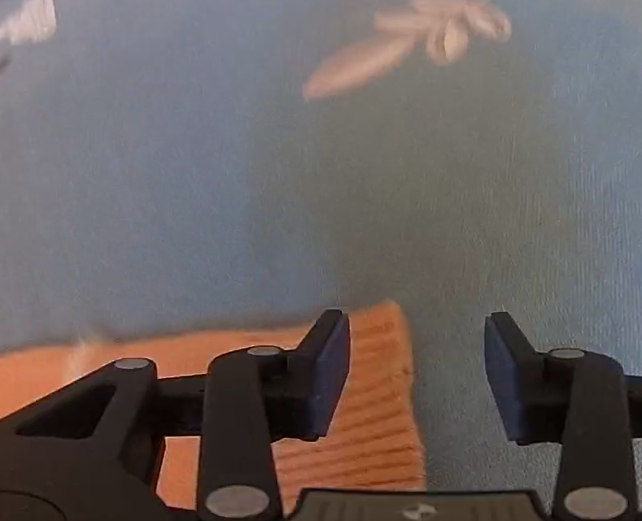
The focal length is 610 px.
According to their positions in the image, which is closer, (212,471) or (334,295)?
(212,471)

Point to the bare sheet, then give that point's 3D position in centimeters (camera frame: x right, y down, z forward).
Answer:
(521, 158), at (7.9, -4.0, 22.9)

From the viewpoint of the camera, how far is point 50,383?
0.737 ft

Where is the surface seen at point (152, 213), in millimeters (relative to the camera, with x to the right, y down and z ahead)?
(-79, -20, 275)

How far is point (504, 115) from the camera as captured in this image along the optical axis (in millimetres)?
246

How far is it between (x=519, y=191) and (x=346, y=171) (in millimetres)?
74

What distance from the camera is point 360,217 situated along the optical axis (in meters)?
0.236

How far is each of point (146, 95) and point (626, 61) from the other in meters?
0.264

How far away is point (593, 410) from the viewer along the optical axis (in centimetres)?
7.7

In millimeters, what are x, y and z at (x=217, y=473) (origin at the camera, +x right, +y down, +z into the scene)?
(-13, 26, 69)

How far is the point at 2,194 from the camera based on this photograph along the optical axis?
0.329 m

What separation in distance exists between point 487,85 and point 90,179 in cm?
20.8

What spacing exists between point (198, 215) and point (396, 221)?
90 millimetres

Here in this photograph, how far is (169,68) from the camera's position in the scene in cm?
35.3

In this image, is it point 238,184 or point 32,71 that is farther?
point 32,71

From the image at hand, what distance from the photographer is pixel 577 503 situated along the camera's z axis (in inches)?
2.29

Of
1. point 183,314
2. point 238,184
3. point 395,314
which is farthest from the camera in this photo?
point 238,184

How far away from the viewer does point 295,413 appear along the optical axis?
9.7 cm
